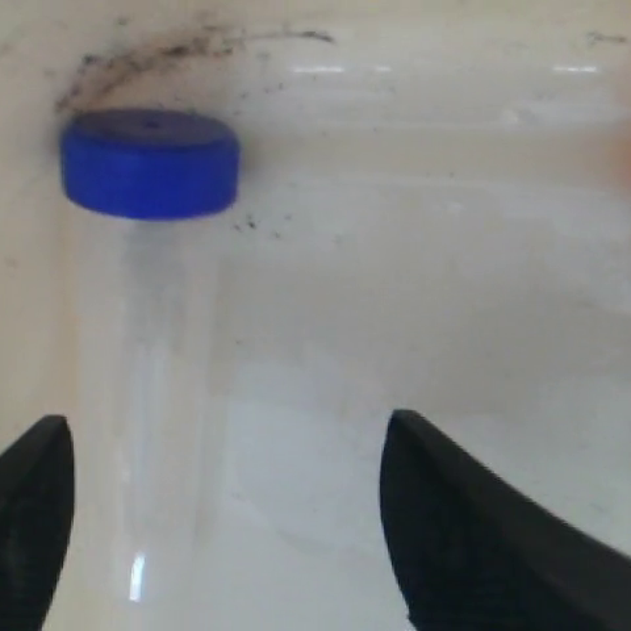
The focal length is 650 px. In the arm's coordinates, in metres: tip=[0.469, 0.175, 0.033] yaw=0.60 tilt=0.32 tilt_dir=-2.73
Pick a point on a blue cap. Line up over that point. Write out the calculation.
Blue cap: pixel (151, 162)
Going straight down, the gripper lands at: (266, 392)
Offset right in the picture ≈ -0.015 m
Offset up in the picture ≈ 0.054 m
Picture right, in the arm's axes = (cos(yaw), sin(yaw)) = (cos(0.60), sin(0.60)) = (0.825, 0.565)
Picture up, in the arm's axes = (-sin(yaw), cos(yaw)) = (-0.565, 0.825)
Move = offset right * picture right + offset up * picture up = -0.015 * (0.825, 0.565) + 0.054 * (-0.565, 0.825) = (-0.043, 0.036) m
Target = tip + move = (0.469, 0.175) + (-0.043, 0.036) = (0.426, 0.211) m
Distance to move = sqrt((-0.043)^2 + 0.036^2) = 0.056 m
Lined up before moving (within 0.02 m)? 0.056 >= 0.02, so no
